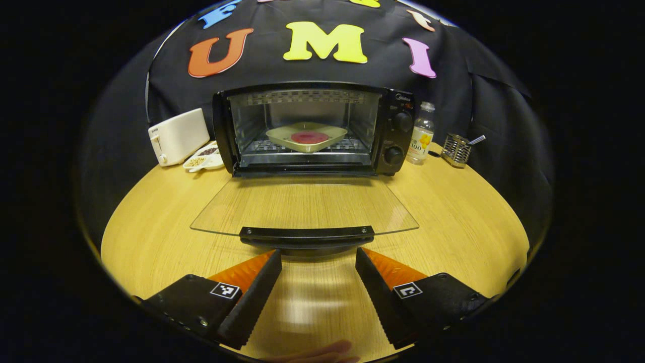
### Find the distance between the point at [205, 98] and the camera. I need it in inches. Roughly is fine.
That's 18in.

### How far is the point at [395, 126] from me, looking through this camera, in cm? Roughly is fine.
That's 23cm.

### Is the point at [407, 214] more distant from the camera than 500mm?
No

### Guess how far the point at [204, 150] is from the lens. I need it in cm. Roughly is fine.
41cm.

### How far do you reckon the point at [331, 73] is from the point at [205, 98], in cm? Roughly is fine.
Best guess: 53cm.

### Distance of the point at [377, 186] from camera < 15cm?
No

